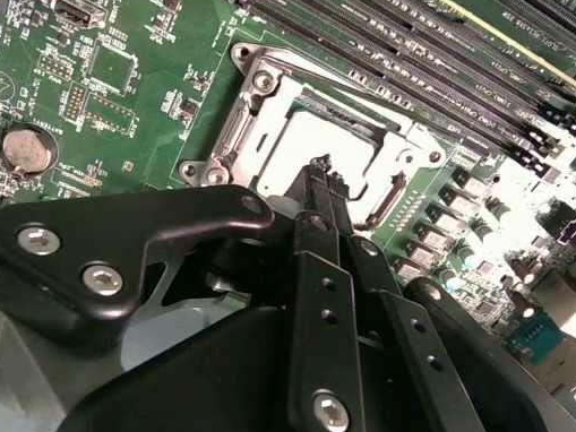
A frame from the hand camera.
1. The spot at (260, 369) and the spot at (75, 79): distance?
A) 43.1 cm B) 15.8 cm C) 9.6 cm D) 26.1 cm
B
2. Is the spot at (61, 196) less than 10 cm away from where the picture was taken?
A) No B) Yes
A
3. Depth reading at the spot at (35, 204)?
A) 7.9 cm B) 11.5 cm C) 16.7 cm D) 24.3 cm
A
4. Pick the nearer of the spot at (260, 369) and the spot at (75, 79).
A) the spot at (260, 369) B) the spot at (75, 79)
A
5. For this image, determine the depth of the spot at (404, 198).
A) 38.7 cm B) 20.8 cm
B
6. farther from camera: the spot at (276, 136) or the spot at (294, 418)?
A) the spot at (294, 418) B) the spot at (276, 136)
B
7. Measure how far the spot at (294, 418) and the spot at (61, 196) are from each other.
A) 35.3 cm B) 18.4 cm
B
